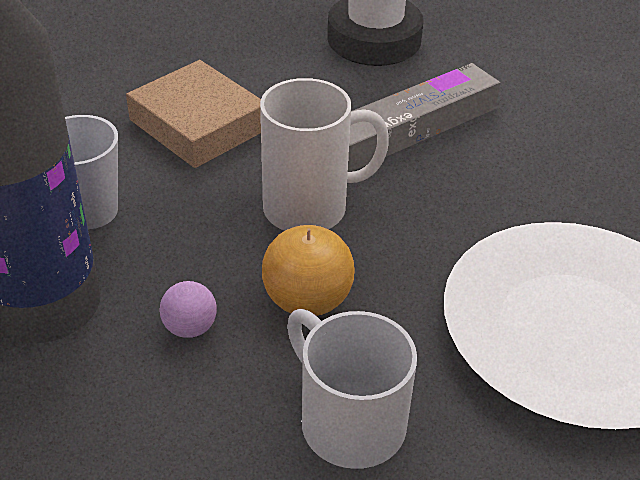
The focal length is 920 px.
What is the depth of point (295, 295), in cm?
68.9
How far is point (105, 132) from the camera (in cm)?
78.2
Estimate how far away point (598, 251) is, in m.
0.770
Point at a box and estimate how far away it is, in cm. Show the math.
Pixel: (196, 112)
Edges: (151, 135), (242, 87)
Apparent span = √((242 − 151)² + (135 − 87)²) = 103 px
Actual span ≈ 9.9 cm
Depth = focal length × actual span ÷ apparent span = 920 × 9.9 ÷ 103 = 88.4 cm
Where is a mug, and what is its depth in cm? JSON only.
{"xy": [311, 155], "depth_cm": 73.9}
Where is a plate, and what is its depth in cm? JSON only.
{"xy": [553, 320], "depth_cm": 72.6}
